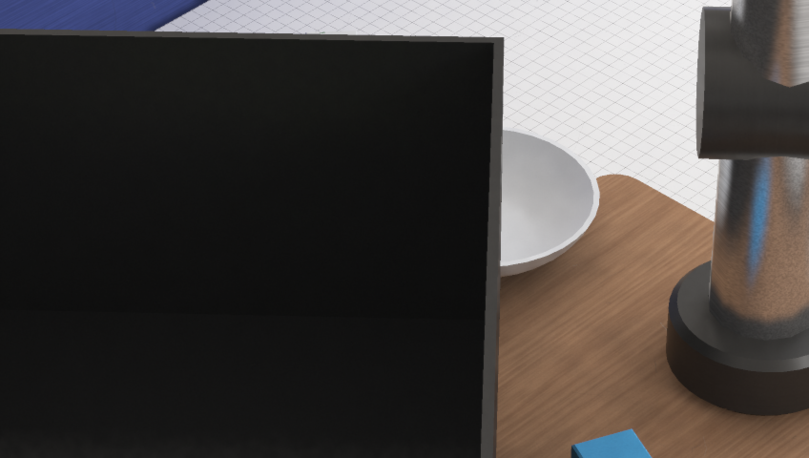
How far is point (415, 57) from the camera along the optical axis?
1.306 metres

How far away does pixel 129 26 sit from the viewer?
1603 mm

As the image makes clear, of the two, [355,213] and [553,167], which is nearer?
[355,213]

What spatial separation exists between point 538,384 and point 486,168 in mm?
111

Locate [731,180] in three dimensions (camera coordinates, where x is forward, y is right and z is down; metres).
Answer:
(1.295, 0.151, -0.022)

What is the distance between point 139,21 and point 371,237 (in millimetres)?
299

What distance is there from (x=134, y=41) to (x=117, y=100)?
0.117 feet

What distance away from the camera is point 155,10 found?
1614mm

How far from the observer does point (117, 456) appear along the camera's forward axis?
4.342ft

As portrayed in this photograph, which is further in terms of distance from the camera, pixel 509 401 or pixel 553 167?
pixel 553 167

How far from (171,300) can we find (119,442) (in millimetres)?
99

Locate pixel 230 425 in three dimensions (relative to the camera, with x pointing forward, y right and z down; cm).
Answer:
(134.0, -8.3, 9.4)

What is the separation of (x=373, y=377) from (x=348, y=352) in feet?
0.074

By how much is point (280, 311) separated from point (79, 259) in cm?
10.4

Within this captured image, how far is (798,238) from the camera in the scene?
1302 millimetres

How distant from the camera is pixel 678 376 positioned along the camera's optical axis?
1.360m

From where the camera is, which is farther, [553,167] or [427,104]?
[553,167]

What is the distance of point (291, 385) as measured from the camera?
1.363m

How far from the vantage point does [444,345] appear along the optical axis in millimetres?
1386

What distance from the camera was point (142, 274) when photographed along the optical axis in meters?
1.393

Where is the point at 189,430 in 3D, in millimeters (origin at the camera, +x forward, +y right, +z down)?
(1337, -103, 97)
